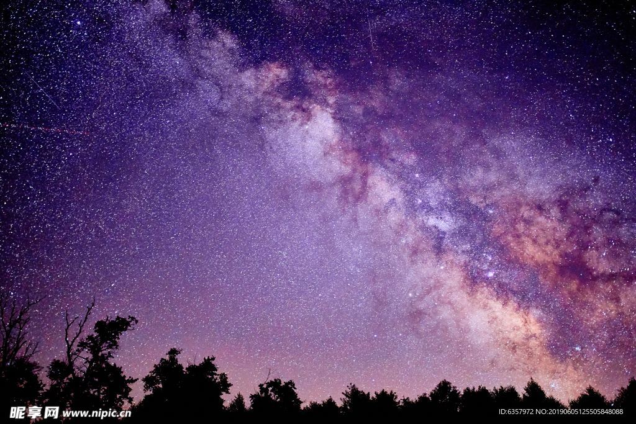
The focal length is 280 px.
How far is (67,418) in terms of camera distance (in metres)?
17.1

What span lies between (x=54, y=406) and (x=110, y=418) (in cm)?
323

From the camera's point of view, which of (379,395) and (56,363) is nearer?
(56,363)

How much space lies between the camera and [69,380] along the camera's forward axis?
698 inches

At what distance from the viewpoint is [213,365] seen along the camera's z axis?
26219 mm

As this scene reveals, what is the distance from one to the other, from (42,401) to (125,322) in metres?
6.16

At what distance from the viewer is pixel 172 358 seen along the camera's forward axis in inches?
1011

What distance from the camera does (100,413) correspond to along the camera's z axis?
17750 millimetres

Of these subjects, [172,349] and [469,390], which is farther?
[469,390]

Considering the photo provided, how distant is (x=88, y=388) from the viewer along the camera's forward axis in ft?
59.0

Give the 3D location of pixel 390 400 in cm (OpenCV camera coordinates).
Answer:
(854, 2203, 3281)

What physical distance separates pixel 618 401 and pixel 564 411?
7.08 m

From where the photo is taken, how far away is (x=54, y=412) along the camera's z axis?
1692 centimetres

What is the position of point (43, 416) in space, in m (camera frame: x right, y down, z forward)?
(-16.29, 12.14, 16.66)

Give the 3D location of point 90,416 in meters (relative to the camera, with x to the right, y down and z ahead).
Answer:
(-14.08, 12.64, 17.34)

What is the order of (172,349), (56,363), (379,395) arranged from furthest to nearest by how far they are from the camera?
1. (379,395)
2. (172,349)
3. (56,363)

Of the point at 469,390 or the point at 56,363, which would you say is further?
the point at 469,390

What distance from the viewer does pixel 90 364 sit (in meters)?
18.2

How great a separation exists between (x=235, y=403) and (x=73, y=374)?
76.7 ft

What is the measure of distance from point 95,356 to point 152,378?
8021 mm

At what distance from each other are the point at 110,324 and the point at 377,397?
28884 millimetres

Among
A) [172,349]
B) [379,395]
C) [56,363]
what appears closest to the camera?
[56,363]

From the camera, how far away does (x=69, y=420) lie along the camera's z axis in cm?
1697
